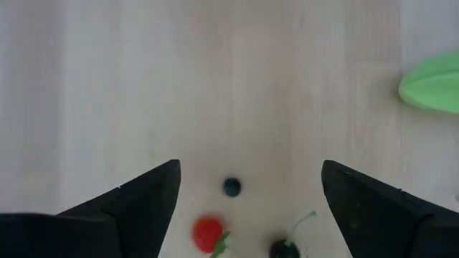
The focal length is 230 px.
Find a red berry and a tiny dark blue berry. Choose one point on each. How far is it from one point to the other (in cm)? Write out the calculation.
Red berry: pixel (208, 231), depth ≈ 17.4 cm
Tiny dark blue berry: pixel (231, 187), depth ≈ 18.4 cm
Offset in the image plane ≈ 3.6 cm
Depth offset = 18.4 - 17.4 = 1.0 cm
Total distance = √(offset in the image plane² + depth offset²) = √(3.6² + 1.0²) = 3.7 cm
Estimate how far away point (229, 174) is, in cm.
18.6
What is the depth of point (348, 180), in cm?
8.4
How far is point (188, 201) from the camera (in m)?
0.18
